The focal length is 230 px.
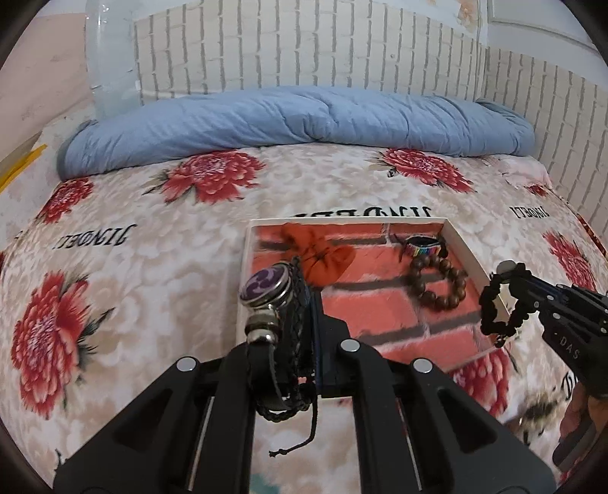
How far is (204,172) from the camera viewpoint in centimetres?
50.6

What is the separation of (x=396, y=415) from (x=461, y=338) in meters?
0.263

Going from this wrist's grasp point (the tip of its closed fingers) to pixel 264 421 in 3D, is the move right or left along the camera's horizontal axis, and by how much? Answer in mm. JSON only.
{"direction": "left", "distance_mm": 36}

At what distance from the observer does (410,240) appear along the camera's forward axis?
1.072ft

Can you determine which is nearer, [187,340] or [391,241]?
[187,340]

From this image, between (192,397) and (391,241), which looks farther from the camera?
(391,241)

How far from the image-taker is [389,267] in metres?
0.313

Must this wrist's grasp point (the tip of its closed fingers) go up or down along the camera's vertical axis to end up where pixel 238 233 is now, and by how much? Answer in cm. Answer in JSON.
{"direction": "up", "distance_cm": 4.8}

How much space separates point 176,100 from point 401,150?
2.633ft

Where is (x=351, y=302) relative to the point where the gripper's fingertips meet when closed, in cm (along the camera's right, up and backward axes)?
(5.7, -3.7, -13.9)

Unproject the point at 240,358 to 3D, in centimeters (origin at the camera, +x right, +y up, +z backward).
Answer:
(-2.1, -3.9, -6.9)

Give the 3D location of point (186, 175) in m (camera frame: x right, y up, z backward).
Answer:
(-0.286, 0.160, -0.504)

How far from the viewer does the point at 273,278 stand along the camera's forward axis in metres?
0.086

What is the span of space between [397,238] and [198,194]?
38.4 centimetres

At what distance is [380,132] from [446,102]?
1.388ft

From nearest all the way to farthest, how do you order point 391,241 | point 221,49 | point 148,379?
point 148,379, point 391,241, point 221,49

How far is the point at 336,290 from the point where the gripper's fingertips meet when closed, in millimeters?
159

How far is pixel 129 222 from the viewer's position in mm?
371

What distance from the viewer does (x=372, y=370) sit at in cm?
6.2

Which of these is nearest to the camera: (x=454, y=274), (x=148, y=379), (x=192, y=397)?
(x=192, y=397)

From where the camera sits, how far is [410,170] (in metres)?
0.561

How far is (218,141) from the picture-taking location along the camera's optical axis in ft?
1.911

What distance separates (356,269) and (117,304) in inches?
13.25

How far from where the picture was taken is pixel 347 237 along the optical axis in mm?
354

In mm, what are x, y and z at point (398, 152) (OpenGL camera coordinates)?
(297, 280, -654)

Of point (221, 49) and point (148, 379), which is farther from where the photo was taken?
point (221, 49)

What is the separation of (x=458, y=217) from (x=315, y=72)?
859mm
